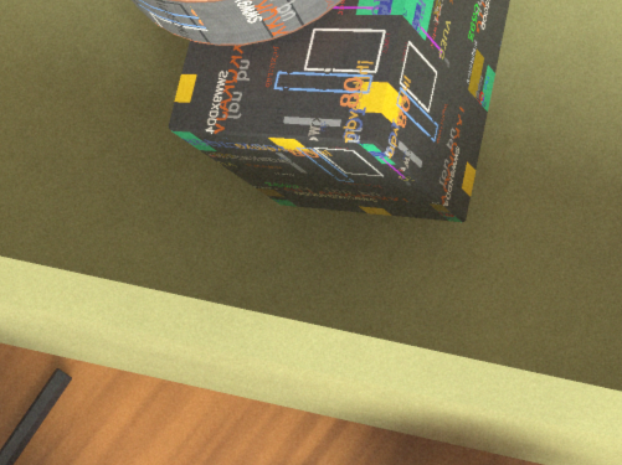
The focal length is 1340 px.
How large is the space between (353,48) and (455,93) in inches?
1.85

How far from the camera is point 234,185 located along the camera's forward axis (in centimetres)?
45.4

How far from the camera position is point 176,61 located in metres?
0.464

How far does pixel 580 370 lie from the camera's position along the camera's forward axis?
1.440ft

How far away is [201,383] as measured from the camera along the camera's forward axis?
0.427m

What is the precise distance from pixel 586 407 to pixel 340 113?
4.09 inches

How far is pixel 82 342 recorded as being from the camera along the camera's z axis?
38.3cm

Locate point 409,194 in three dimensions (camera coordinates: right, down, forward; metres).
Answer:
(0.029, -0.011, 0.401)

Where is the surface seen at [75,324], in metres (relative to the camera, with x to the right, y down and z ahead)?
(-0.060, 0.023, 0.340)

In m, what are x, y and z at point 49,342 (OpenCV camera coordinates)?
(-0.080, 0.034, 0.407)

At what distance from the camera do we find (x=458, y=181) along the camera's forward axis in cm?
41.3

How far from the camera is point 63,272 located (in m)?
0.329

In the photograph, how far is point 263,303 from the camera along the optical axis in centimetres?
44.5

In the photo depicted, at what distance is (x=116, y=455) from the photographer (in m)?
0.437
